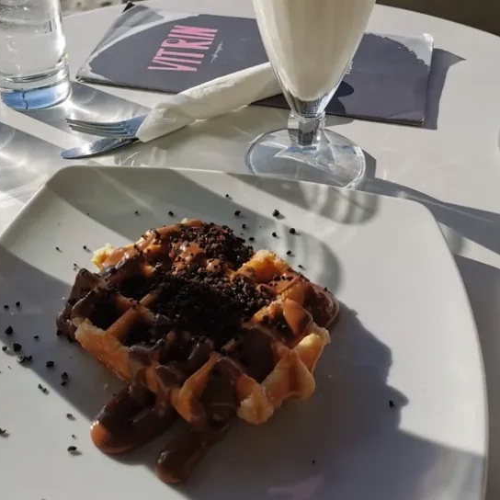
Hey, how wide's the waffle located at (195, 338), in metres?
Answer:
About 0.10 m, judging by the image.
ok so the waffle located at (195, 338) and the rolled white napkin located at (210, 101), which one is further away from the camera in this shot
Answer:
The rolled white napkin.
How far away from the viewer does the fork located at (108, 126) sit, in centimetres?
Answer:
Its depth is about 76 cm.
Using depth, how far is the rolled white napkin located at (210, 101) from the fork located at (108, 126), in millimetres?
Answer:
The distance is about 65 mm.
